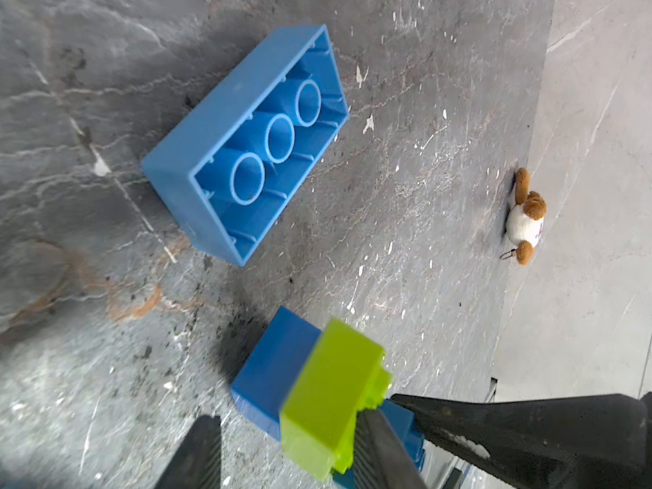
Q1. Would a robot that believes the lime-green brick located at [343, 382] is further left than the chunky blue plastic brick located at [227, 167] in this view be mistaken?
A1. yes

Q2. Rotate this image 180 degrees: would the small blue brick located at [266, 379] then appear higher than the chunky blue plastic brick located at [227, 167]?
A2. yes

Q3. If the robot grabbed at the view's centre and missed the chunky blue plastic brick located at [227, 167], on which side of the chunky blue plastic brick located at [227, 167] did that attempt land, left or right?
A3. right

Q4. If the items were numbered upward starting from the bottom of the picture, which of the lime-green brick located at [343, 382] or the chunky blue plastic brick located at [227, 167] gets the larger number?
A4. the chunky blue plastic brick

